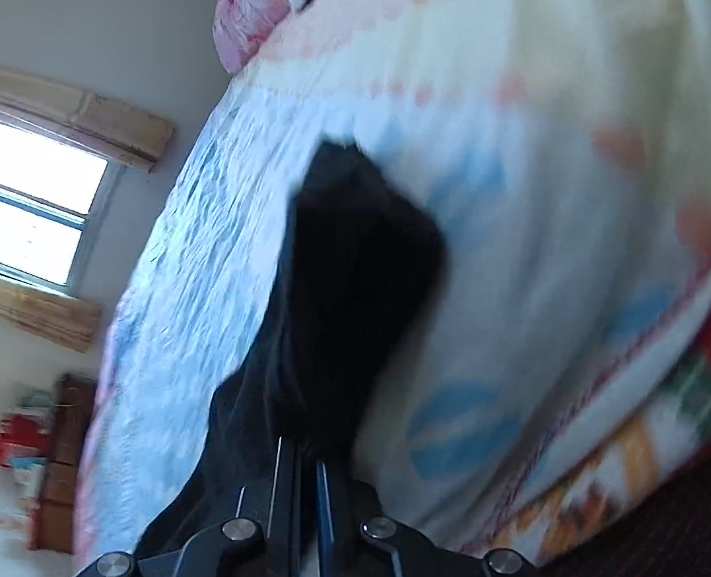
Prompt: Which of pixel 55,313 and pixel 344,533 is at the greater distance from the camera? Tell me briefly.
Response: The farther one is pixel 55,313.

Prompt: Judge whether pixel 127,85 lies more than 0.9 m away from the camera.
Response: yes

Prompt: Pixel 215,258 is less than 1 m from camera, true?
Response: yes

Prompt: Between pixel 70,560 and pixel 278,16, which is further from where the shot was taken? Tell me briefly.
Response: That's pixel 70,560.

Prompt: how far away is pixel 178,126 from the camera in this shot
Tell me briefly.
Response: Roughly 2.04 m.

